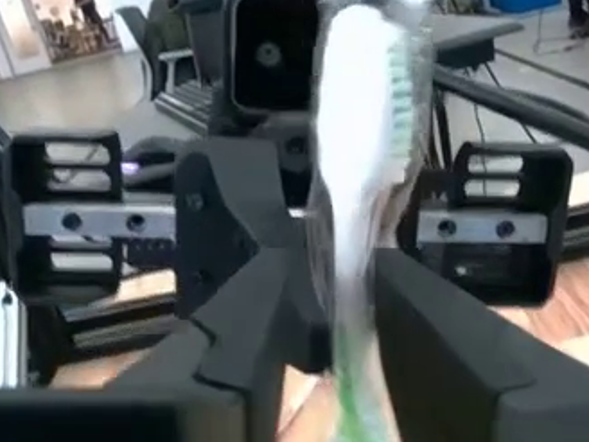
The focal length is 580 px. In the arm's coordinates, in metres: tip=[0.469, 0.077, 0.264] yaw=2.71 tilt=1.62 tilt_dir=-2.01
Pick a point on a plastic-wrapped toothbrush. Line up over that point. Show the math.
Plastic-wrapped toothbrush: pixel (372, 96)
Going straight down, the gripper lands at: (341, 314)
Error right in the picture ≈ 0.014 m
Error up in the picture ≈ 0.002 m
Picture right, in the arm's axes = (cos(yaw), sin(yaw)) = (cos(2.71), sin(2.71)) = (-0.908, 0.418)
Picture up, in the arm's axes = (-sin(yaw), cos(yaw)) = (-0.418, -0.908)
Move = error right × picture right + error up × picture up = 0.014 × (-0.908, 0.418) + 0.002 × (-0.418, -0.908) = (-0.014, 0.004) m
Goal = tip + move = (0.469, 0.077) + (-0.014, 0.004) = (0.455, 0.081) m
Length of the move = √((-0.014)² + 0.004²) = 0.015 m
Lined up to begin with (within 0.02 m)? 0.015 < 0.02, so yes
